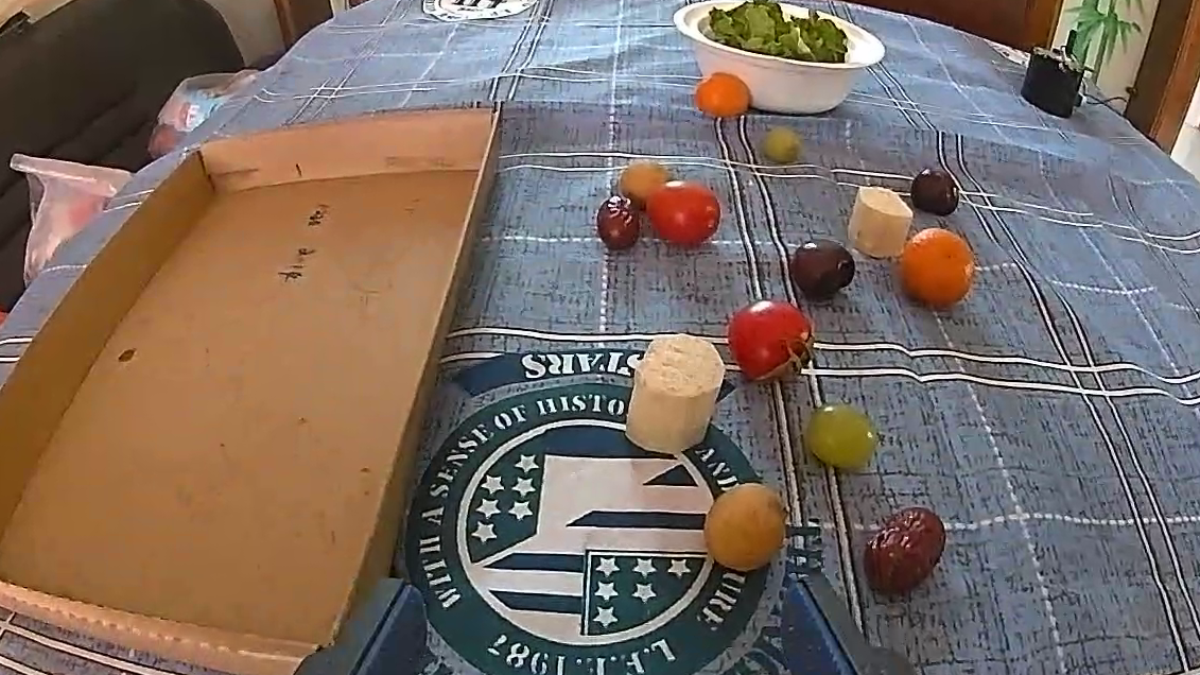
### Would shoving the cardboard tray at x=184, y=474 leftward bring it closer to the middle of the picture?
no

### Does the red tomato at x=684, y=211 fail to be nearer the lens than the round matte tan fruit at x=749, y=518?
yes

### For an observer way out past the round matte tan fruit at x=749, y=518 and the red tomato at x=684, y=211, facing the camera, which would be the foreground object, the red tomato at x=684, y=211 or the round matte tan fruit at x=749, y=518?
the red tomato

